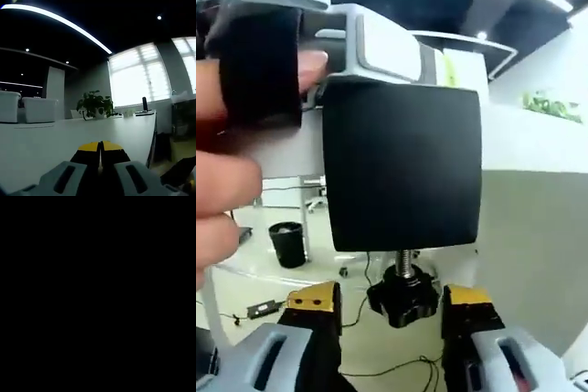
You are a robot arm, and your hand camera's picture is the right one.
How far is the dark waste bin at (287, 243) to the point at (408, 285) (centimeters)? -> 133.1
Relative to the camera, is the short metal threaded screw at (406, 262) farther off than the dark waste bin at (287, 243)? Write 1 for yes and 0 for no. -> 0
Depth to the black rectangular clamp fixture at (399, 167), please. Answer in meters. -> 0.056
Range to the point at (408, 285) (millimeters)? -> 90
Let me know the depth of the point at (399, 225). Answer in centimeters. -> 6.0
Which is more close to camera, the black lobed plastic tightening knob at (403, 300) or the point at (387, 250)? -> point at (387, 250)
